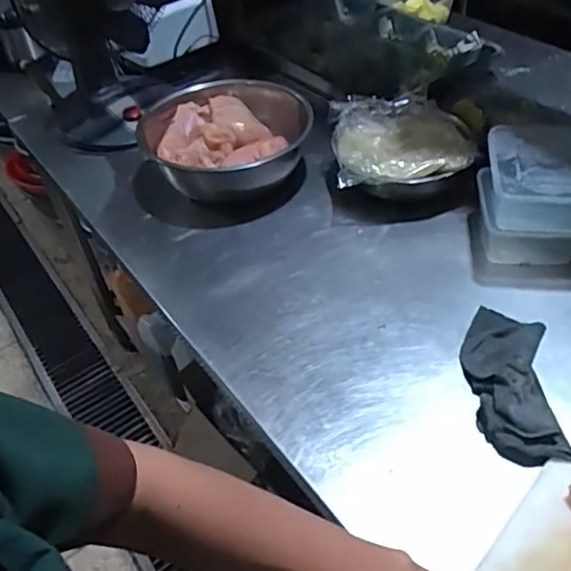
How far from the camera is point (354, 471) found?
694mm

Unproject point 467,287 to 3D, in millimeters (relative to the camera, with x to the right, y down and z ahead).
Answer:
(283, 3, 881)

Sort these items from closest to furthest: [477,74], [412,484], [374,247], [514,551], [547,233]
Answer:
[514,551], [412,484], [547,233], [374,247], [477,74]

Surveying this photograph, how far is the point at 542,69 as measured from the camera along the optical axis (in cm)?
135.6

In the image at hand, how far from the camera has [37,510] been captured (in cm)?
29.5

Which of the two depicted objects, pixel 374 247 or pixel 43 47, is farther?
pixel 43 47

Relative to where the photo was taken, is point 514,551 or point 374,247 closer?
point 514,551

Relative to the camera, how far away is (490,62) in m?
1.328

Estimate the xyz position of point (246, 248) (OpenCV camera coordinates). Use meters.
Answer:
(-0.067, -0.064, 0.985)

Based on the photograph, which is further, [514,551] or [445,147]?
[445,147]

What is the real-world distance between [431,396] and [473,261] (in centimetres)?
28.4

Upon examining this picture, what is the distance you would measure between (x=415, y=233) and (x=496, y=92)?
1.783 feet

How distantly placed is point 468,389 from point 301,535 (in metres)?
0.418

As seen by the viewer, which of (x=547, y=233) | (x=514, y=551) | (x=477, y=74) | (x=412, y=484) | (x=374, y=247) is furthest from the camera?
(x=477, y=74)

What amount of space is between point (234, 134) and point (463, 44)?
64.1cm

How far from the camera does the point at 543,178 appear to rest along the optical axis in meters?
0.831

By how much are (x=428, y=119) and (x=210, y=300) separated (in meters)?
0.532

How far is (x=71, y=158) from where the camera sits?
1214 mm

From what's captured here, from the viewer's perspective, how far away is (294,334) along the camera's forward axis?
0.847 m

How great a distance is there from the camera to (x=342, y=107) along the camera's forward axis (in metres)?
1.037

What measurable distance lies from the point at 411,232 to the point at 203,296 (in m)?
0.379

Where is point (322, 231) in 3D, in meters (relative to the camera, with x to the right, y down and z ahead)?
(0.066, -0.096, 1.018)

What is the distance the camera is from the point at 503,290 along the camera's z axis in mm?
872
